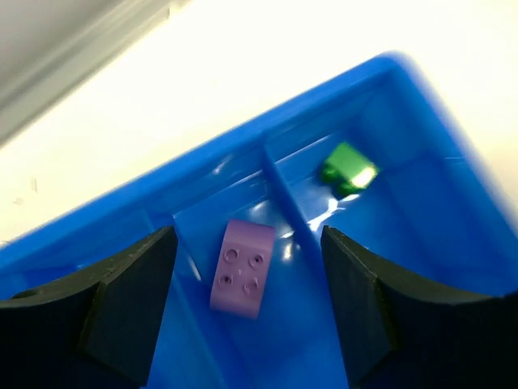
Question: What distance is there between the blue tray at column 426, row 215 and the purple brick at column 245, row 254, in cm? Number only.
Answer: 12.2

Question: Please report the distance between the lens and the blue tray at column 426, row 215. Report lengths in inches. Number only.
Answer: 8.2

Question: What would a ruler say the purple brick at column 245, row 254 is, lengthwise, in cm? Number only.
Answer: 5.8

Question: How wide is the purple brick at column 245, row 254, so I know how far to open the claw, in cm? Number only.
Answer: 3.2

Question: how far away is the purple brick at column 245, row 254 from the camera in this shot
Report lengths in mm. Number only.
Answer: 204

